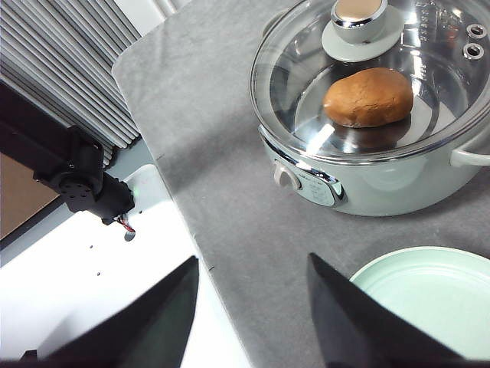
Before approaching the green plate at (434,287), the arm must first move 18.0 centimetres to the right and 14.7 centimetres down.
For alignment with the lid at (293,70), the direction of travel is right.
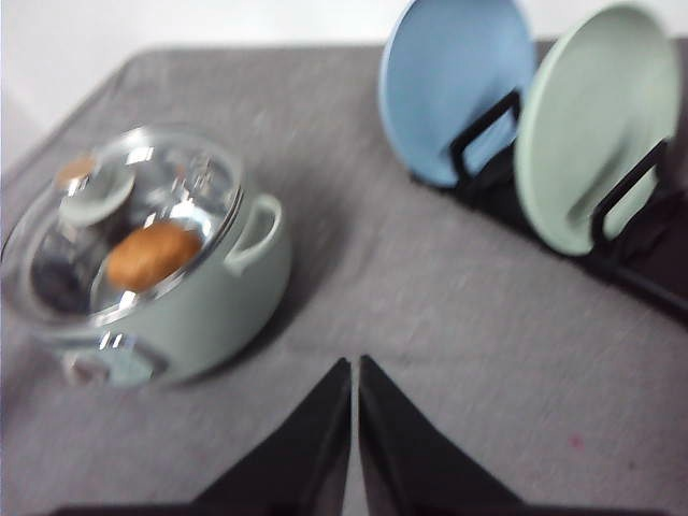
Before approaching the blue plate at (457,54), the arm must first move 10.5 centimetres to the right and 8.5 centimetres up.
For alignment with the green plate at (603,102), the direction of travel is right.
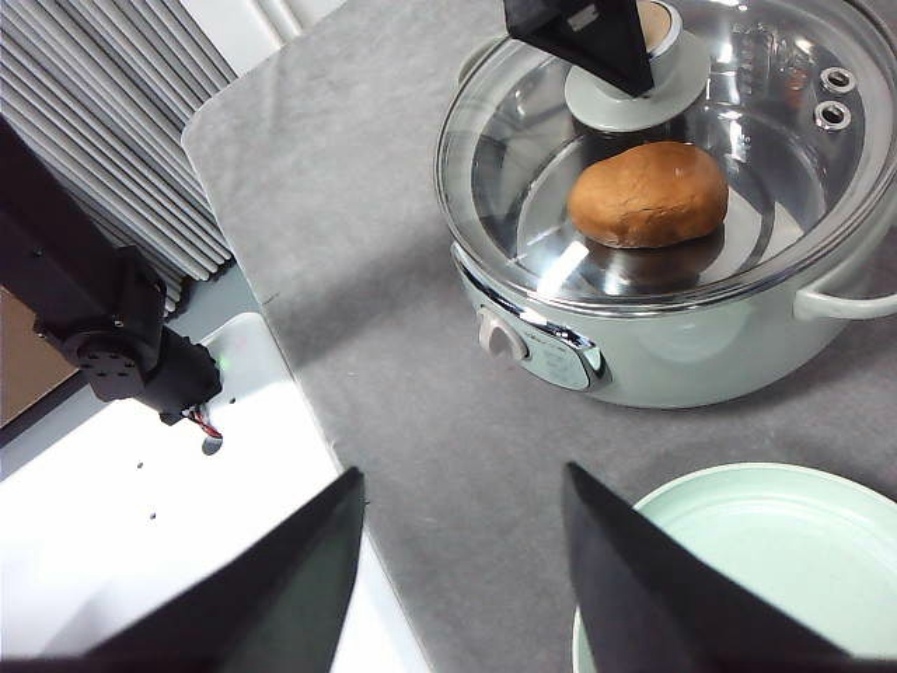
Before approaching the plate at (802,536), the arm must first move 18.4 centimetres to the right and 15.3 centimetres down.
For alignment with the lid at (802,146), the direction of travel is right.
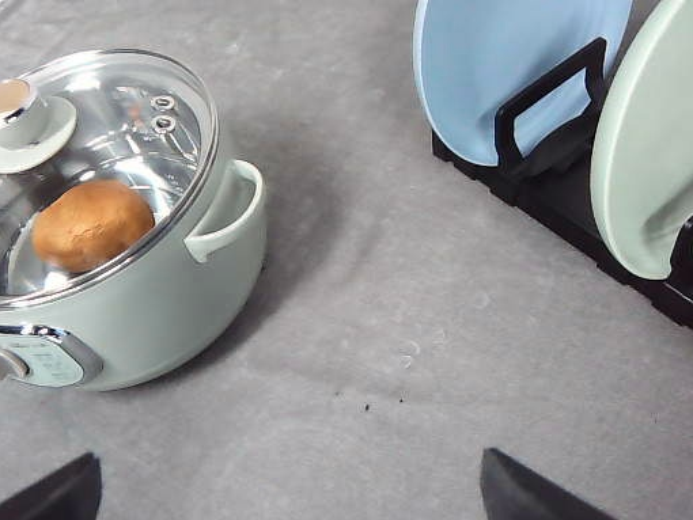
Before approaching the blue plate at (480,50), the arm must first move 14.0 centimetres to the right and 9.6 centimetres up.
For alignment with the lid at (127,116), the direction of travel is left.
